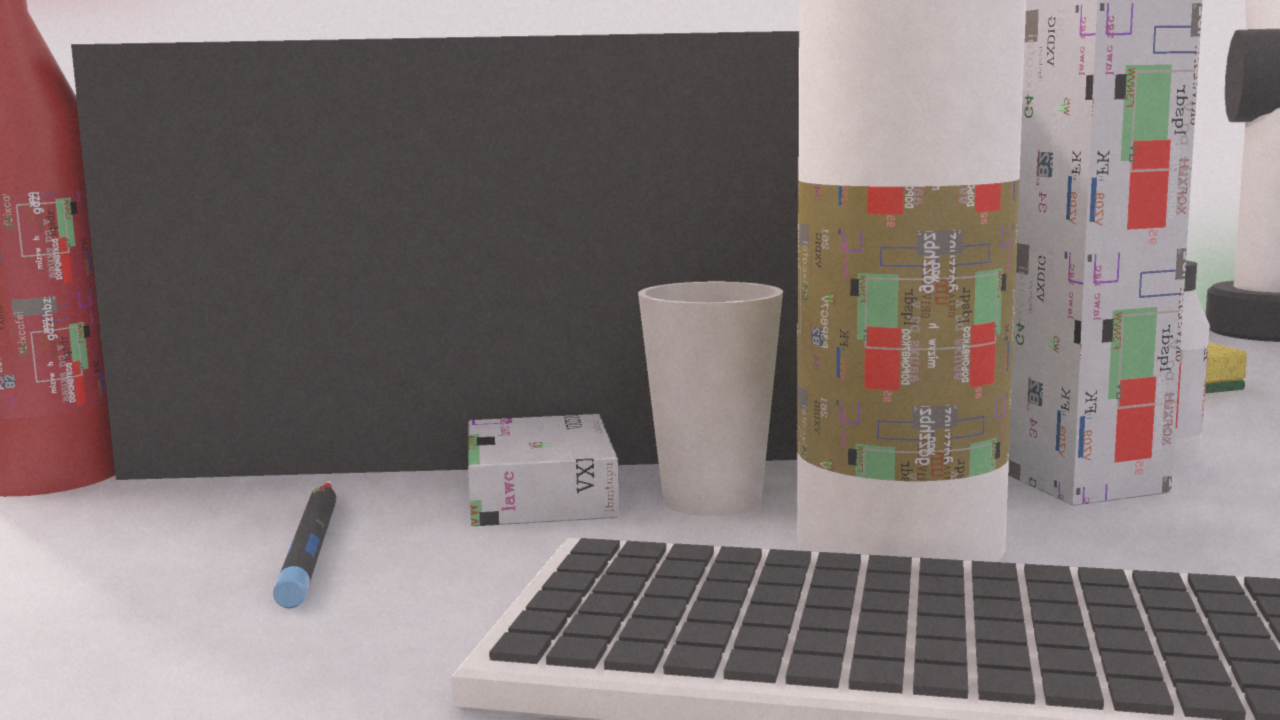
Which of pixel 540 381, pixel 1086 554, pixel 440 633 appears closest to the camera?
pixel 440 633

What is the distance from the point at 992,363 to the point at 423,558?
0.25 m

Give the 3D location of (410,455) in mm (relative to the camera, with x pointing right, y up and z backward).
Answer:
(-120, -50, -683)

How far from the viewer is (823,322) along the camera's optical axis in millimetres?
521

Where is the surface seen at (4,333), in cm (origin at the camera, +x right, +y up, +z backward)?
(-31.0, 1.3, -63.8)

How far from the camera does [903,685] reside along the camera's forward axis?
39.7 centimetres

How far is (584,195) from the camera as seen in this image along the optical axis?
65.9 centimetres

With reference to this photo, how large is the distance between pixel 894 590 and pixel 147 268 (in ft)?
1.34

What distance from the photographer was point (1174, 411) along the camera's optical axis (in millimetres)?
614

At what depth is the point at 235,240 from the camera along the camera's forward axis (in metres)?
0.66

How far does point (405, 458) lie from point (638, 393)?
0.414 feet

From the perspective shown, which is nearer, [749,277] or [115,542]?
[115,542]

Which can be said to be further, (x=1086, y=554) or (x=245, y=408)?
(x=245, y=408)

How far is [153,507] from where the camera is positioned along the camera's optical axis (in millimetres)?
632

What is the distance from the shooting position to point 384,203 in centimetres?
65.6

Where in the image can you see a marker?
[305,548]

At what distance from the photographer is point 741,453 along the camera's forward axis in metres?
0.60

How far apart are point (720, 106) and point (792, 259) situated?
0.09 metres
